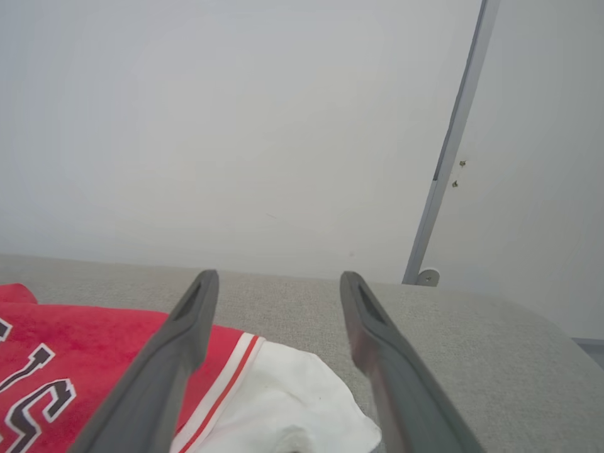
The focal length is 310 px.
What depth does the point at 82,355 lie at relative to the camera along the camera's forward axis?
18.6cm

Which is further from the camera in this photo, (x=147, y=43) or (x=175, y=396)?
(x=147, y=43)

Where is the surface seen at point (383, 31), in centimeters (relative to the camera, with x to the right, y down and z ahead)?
(10.6, -25.5, 41.1)

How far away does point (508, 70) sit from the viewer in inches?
19.10

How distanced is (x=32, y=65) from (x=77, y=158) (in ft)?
0.447

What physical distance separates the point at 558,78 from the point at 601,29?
84 mm

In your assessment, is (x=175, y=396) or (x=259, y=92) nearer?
(x=175, y=396)

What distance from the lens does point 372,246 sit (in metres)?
0.555

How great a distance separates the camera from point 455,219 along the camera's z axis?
59.5 cm

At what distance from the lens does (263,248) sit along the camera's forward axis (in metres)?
0.545

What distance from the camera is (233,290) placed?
0.356 m

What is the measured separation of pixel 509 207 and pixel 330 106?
388 mm

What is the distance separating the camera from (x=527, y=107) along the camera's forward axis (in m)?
0.513

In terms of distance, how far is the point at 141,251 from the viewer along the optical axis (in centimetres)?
53.2

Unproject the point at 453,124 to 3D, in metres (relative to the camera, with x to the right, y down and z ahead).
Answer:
(0.236, -0.159, 0.503)

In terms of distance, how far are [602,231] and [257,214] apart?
0.656 m

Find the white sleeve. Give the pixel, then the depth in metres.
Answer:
(288,402), 0.229 metres

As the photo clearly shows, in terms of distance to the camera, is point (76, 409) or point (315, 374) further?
point (315, 374)
